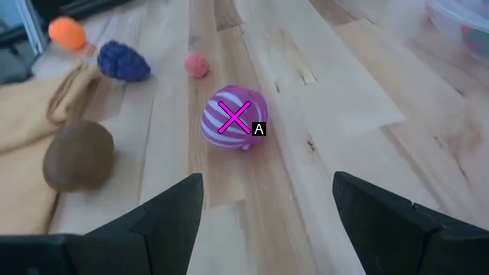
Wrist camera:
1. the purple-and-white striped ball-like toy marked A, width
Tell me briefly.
About 4.7 cm across.
